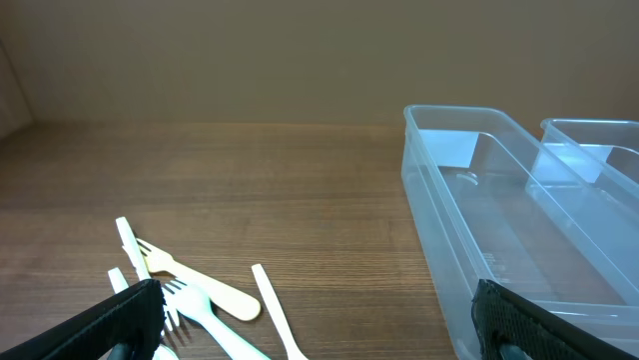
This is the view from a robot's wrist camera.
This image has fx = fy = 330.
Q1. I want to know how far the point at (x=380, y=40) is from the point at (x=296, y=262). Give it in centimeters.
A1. 40.2

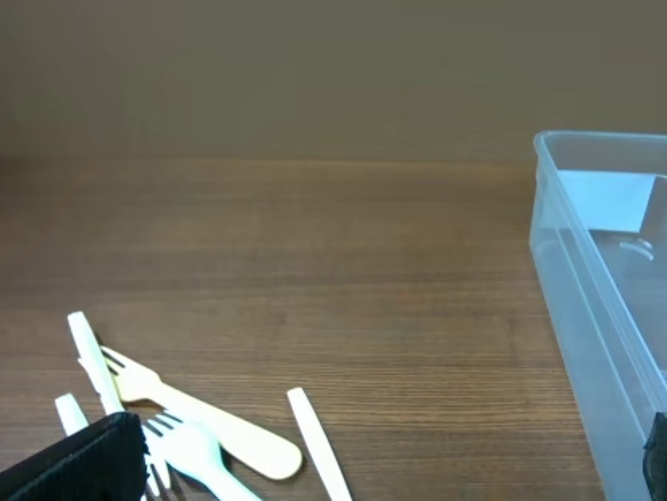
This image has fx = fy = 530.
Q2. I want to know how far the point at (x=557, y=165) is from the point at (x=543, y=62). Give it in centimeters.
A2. 18.2

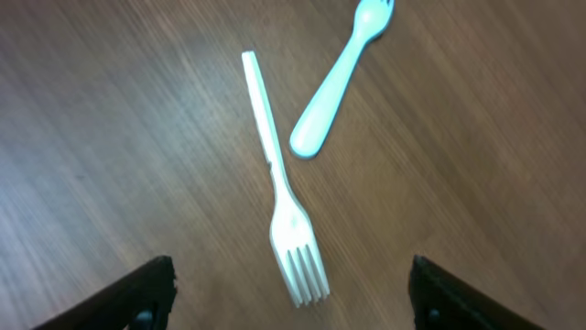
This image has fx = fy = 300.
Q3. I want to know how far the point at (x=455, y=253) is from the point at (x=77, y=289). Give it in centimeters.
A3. 24.9

